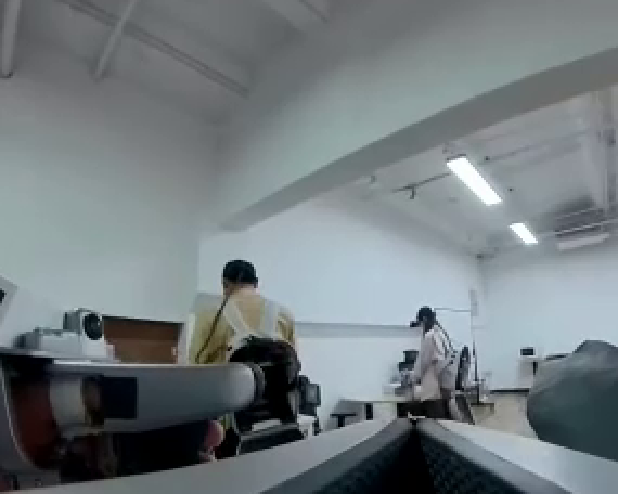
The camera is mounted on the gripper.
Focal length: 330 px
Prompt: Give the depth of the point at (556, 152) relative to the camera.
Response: 3428 mm

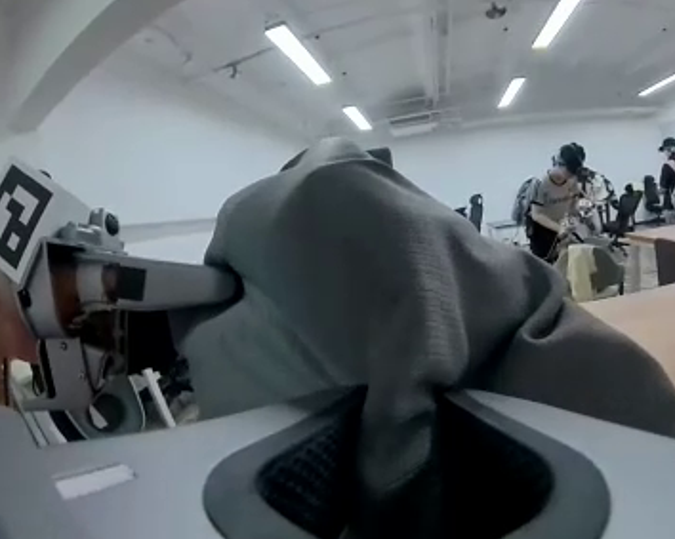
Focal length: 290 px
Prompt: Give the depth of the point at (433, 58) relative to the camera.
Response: 3659 mm

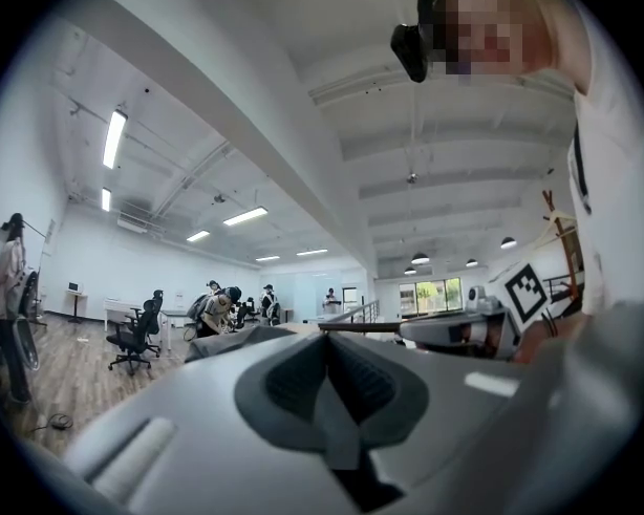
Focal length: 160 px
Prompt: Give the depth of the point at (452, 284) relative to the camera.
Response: 5786 mm

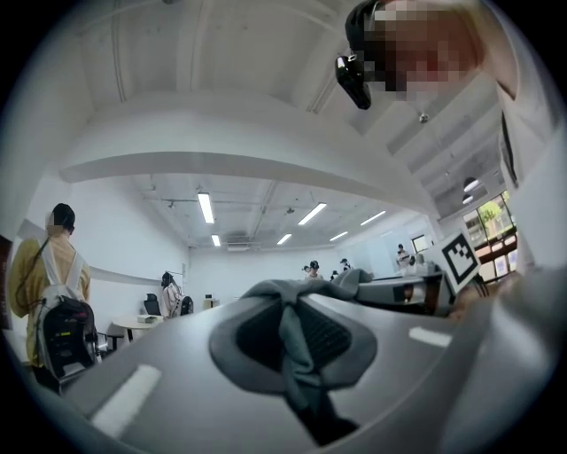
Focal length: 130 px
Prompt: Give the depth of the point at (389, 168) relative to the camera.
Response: 2407 mm

